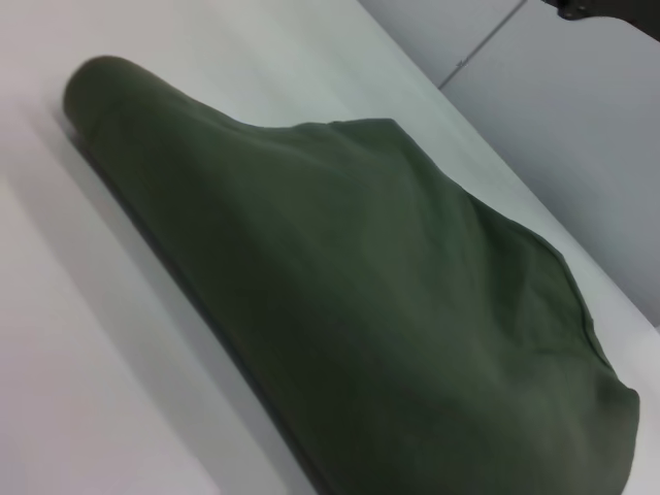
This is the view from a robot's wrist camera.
**distance from camera to the shirt at (x=371, y=289)?
A: 8 in B: 5 in**
A

**depth of pixel (x=161, y=331)
A: 25 in B: 8 in C: 14 in D: 4 in**
B

**How far from the camera would you say pixel (x=470, y=176) is?
A: 4 in B: 23 in C: 7 in D: 13 in**
B

**what is distance of pixel (x=245, y=257) to the camera
A: 3 in B: 6 in C: 8 in D: 4 in**
C

**From this vantage point, how far off is pixel (x=278, y=421)?
A: 5 in B: 8 in**
B

**I'd like to know which is nearer the camera: pixel (x=383, y=334) or pixel (x=614, y=307).
A: pixel (x=383, y=334) B: pixel (x=614, y=307)**
A

